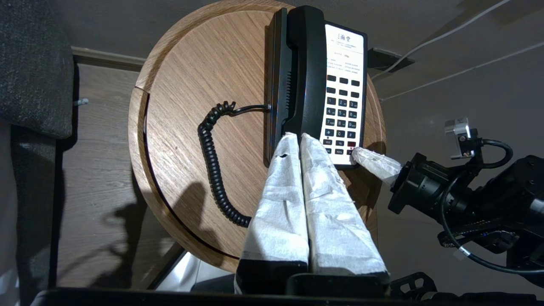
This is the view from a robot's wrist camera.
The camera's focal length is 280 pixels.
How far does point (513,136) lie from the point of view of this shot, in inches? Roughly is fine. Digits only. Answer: 31
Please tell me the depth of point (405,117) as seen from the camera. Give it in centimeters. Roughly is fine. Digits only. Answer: 111
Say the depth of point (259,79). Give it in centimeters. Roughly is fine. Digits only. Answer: 42
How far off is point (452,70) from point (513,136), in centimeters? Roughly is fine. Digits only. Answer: 28
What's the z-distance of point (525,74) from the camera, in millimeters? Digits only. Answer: 765
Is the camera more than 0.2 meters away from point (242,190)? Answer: yes
